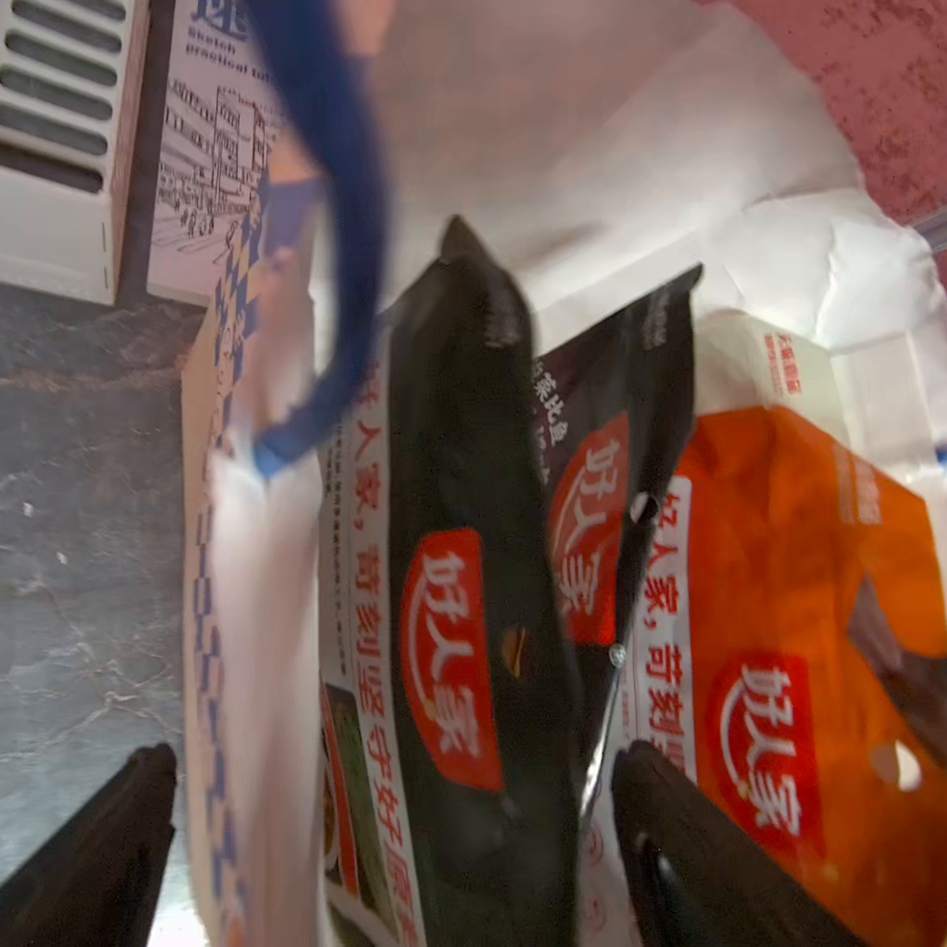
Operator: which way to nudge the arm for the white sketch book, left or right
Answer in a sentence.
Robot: Horizontally, the white sketch book is offset from the gripper to the left.
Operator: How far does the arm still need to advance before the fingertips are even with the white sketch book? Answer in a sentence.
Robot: Along the gripper's pointing direction, the white sketch book lies ahead of the fingertips by 35.2 cm.
